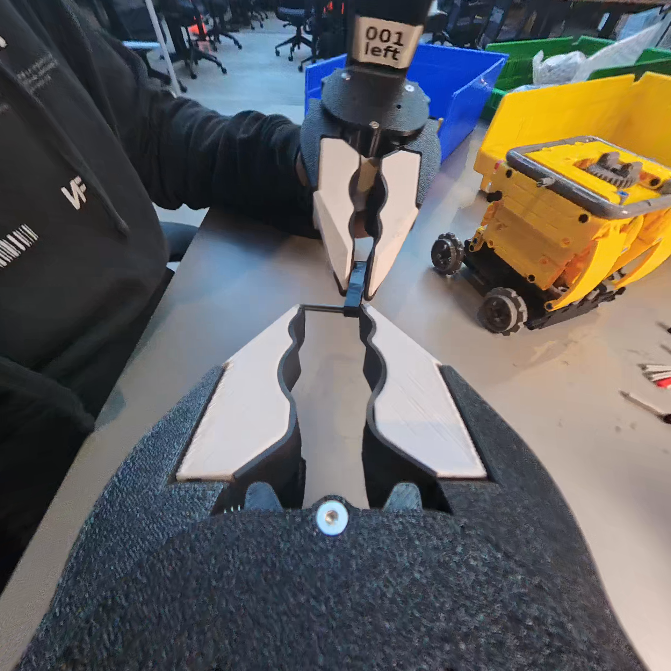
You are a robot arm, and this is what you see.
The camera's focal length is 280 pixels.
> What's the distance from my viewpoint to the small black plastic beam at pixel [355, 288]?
15.5 cm.
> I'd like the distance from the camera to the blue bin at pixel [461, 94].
34.0 cm.
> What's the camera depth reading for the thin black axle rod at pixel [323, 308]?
16.2 cm.
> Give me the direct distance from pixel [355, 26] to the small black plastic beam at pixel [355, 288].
15.7 cm.
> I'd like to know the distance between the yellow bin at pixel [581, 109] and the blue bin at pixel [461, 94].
19.0 cm.
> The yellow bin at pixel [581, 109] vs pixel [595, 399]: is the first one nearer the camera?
No.
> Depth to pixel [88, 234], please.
20.3 cm.
